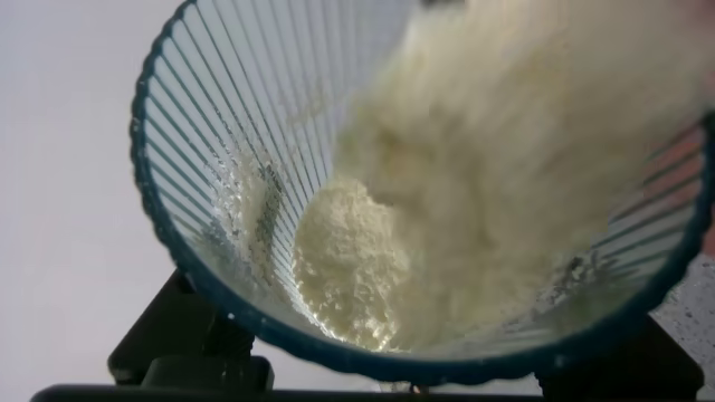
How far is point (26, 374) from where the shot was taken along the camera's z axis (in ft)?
1.067

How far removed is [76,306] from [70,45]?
24.4 centimetres

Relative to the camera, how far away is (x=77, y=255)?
12.65 inches

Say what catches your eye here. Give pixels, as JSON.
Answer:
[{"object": "ribbed cup", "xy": [223, 201]}]

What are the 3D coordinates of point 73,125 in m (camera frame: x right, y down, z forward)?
(-0.257, -0.069, 0.331)

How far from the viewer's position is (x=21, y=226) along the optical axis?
12.75 inches

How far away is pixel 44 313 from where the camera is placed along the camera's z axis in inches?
12.60

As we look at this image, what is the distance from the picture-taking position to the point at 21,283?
32.0 centimetres

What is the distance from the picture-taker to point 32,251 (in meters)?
0.322

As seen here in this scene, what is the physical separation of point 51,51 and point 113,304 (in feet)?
0.809

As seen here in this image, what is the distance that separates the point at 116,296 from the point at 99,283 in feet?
0.063

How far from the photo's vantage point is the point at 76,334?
32.2 centimetres

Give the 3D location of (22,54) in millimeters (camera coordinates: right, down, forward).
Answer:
(-315, -140, 344)

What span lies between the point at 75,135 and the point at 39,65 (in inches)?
3.22

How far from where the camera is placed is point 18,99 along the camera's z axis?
13.30 inches
